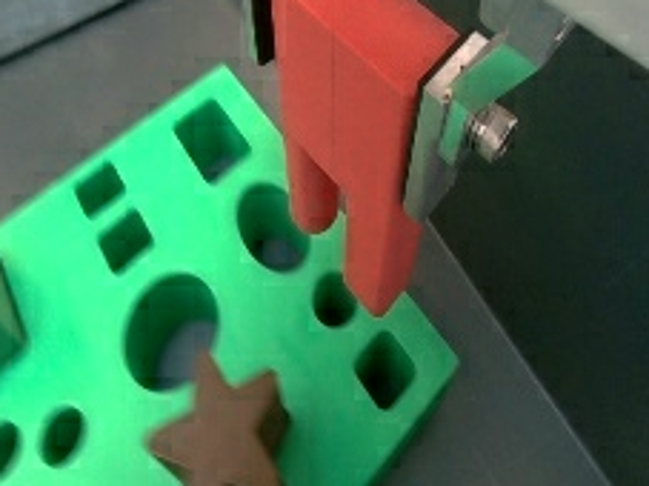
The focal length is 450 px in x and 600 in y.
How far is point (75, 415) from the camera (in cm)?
23.5
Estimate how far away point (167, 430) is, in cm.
17.3
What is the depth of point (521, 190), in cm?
26.3
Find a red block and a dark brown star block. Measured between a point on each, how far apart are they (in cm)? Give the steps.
Red block: at (355, 50), depth ≈ 11.7 cm
Dark brown star block: at (224, 453), depth ≈ 16.9 cm
Difference in the image plane ≈ 11.2 cm
Depth difference = 16.9 − 11.7 = 5.2 cm
Total distance = √(difference in the image plane² + depth difference²) = √(11.2² + 5.2²) = 12.3 cm
